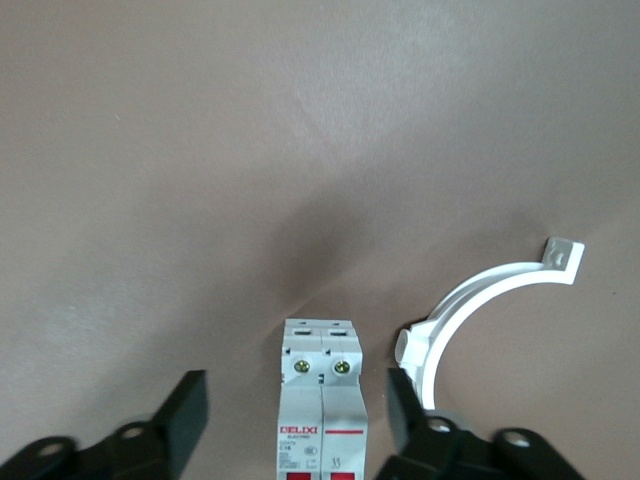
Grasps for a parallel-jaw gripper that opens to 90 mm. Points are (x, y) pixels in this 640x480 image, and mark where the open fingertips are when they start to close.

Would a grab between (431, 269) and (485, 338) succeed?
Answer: Yes

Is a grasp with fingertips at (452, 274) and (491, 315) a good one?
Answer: Yes

